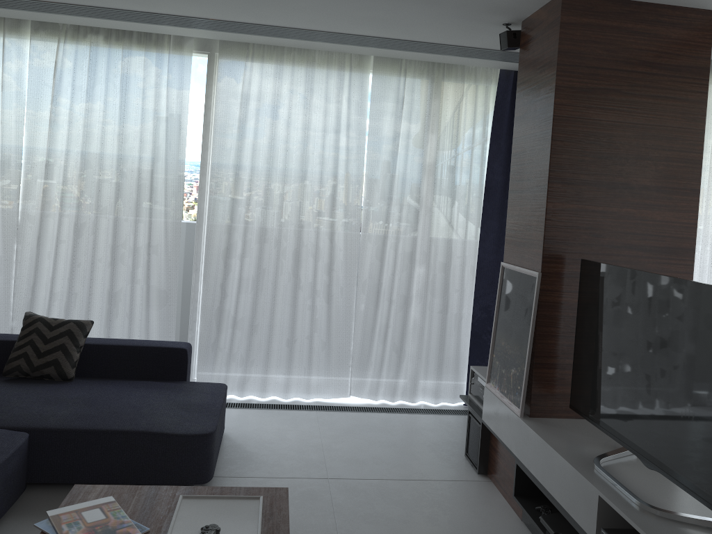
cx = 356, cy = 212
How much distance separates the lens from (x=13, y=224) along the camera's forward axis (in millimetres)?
4284

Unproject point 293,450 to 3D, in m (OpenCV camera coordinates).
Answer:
(-0.36, 1.40, 3.60)

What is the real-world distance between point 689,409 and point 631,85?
159 cm

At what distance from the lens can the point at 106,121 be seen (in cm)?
434

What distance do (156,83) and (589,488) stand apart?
363 centimetres

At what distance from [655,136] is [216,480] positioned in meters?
2.80

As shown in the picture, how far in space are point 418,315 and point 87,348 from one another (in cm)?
228

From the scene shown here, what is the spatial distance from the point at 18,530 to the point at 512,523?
2.20 meters

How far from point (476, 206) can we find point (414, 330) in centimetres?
105

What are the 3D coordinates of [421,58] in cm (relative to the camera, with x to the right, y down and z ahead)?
(47, -111, 445)

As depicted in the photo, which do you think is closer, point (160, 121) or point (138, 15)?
point (138, 15)

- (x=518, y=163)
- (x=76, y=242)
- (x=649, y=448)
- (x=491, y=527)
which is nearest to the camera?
(x=649, y=448)

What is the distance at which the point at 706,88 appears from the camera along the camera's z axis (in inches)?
120

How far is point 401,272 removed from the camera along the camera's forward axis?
462 cm

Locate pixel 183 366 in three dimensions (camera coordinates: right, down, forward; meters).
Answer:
(-1.07, 0.96, 3.81)

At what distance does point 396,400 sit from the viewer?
459cm

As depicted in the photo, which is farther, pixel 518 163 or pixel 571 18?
pixel 518 163

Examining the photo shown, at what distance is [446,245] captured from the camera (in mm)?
4584

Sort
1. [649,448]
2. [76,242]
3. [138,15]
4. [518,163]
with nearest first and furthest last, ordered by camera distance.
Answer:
[649,448], [518,163], [138,15], [76,242]

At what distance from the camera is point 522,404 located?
2944mm

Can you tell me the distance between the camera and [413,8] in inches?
132

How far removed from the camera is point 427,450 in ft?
12.3

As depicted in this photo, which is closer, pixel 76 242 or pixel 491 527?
pixel 491 527
